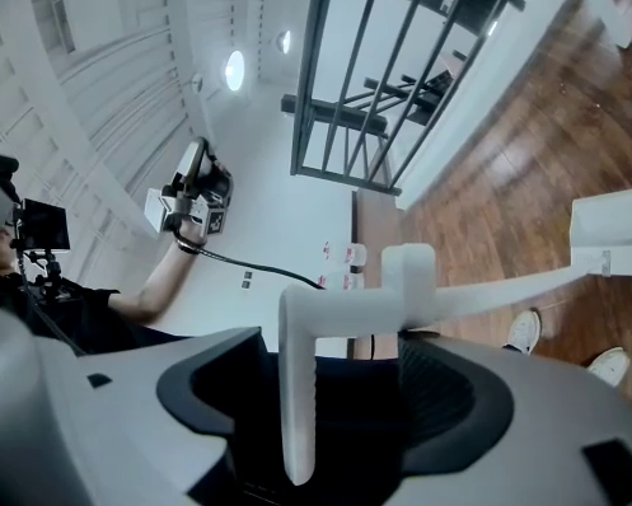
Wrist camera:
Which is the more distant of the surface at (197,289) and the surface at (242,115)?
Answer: The surface at (242,115).
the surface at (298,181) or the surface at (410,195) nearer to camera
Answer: The surface at (410,195).
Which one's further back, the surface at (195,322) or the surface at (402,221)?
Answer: The surface at (195,322).
